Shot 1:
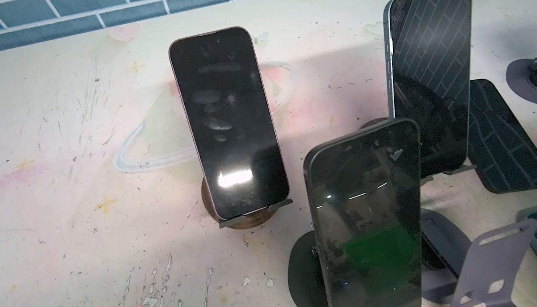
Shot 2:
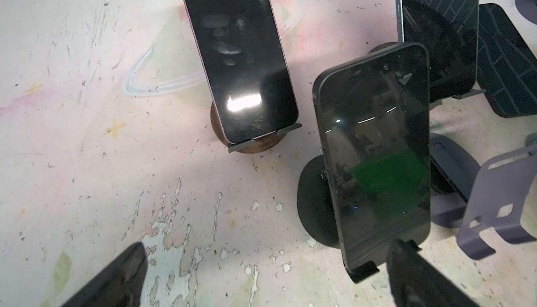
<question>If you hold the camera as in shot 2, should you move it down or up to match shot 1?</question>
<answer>up</answer>
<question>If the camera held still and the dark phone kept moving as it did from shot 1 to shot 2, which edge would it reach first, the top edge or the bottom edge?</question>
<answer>the top edge</answer>
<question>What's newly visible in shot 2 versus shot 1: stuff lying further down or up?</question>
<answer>down</answer>
